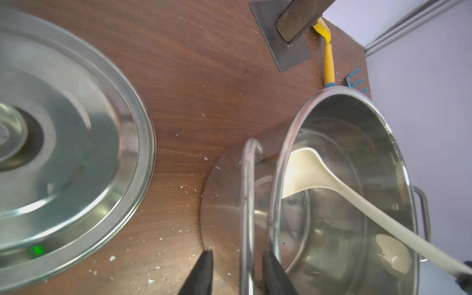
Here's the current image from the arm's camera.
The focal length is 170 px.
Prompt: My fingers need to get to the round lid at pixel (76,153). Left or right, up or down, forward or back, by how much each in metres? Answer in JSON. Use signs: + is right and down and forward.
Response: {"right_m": -0.18, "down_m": -0.01, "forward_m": 0.11}

